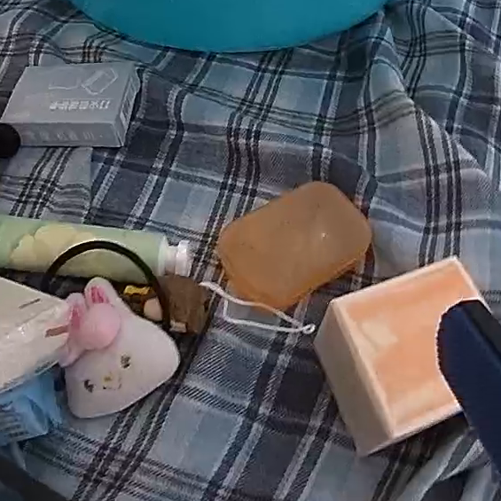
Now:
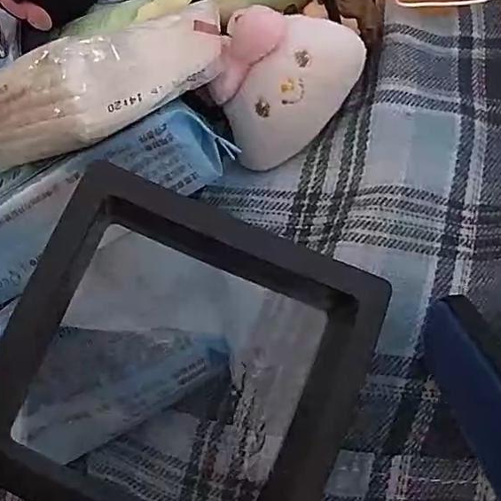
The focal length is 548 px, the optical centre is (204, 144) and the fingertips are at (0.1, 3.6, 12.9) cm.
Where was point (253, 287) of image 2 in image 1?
out of view
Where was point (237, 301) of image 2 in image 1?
out of view
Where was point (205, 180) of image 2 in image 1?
[33, 434]
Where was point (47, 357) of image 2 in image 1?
out of view
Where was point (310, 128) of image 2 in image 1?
[123, 402]
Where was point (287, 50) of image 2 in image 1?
[116, 352]
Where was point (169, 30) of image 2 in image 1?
[28, 336]
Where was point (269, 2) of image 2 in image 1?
[121, 278]
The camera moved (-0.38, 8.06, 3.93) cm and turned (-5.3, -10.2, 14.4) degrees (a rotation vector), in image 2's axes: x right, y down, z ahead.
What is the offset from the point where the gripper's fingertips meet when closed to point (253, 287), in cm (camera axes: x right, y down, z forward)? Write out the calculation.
Match in image 1: out of view, so can't triangulate
Depth ≈ 12.0 cm
Right of the camera = (x − centre x) × depth / focal length = (253 − 204) × 12.0 / 548 = 1.1 cm
Down from the camera = (y − centre y) × depth / focal length = (287 − 144) × 12.0 / 548 = 3.1 cm
From the fingertips = (right, down, depth) − fingertips = (1.1, 3.1, 12.0) − (0.1, 3.6, 12.9) = (1.0, -0.5, -0.9) cm
Between the fingers? yes
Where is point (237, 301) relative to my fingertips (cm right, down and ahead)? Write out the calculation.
Match in image 1: out of view, so can't triangulate
Depth ≈ 12.0 cm
Right of the camera = (x − centre x) × depth / focal length = (237 − 204) × 12.0 / 548 = 0.7 cm
Down from the camera = (y − centre y) × depth / focal length = (301 − 144) × 12.0 / 548 = 3.4 cm
From the fingertips = (right, down, depth) − fingertips = (0.7, 3.4, 12.0) − (0.1, 3.6, 12.9) = (0.6, -0.2, -0.9) cm
Between the fingers? yes
